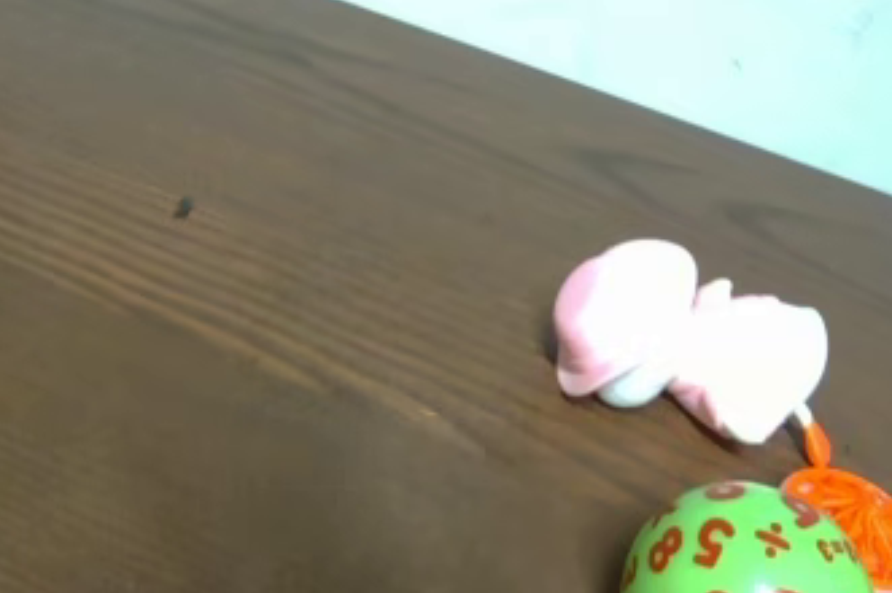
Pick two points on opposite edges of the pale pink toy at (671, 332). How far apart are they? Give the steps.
Real span ≈ 10.1 cm
Endpoints: (559, 302), (819, 373)
Apparent span = √((819 - 559)² + (373 - 302)²) = 270 px
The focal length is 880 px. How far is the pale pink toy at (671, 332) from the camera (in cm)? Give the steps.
Depth = focal length · real span / apparent span = 880 · 10.1 / 270 = 32.9 cm
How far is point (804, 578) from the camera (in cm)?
21.3
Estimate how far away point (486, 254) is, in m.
0.399
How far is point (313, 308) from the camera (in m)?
0.344
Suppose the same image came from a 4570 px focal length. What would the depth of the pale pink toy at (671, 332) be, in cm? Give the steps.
Depth = focal length · real span / apparent span = 4570 · 10.1 / 270 = 171.0 cm
